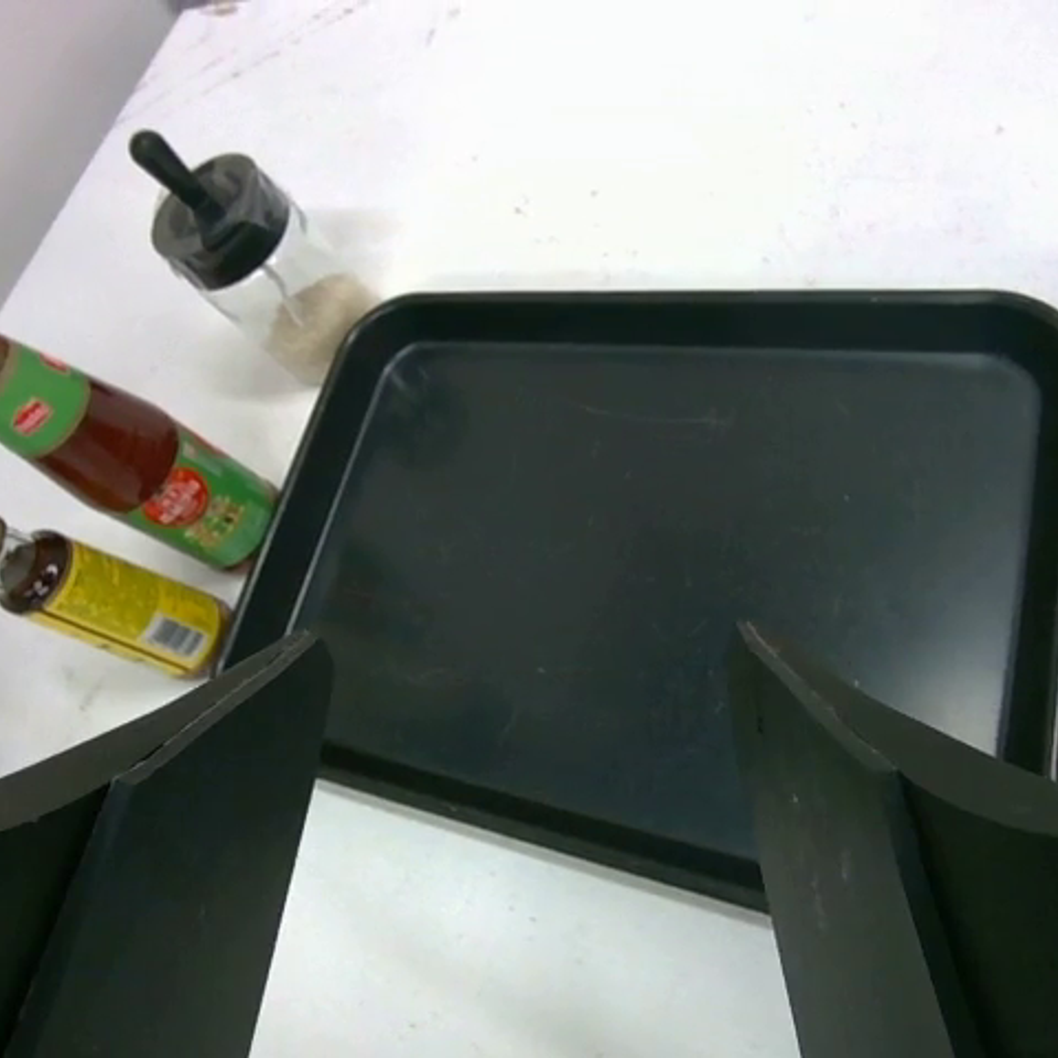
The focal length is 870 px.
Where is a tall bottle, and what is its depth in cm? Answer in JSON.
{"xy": [102, 441], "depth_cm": 35.1}
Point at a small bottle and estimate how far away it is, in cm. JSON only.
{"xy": [49, 578], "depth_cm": 34.1}
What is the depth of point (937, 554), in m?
0.32
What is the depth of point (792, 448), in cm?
36.0
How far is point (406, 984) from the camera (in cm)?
33.4
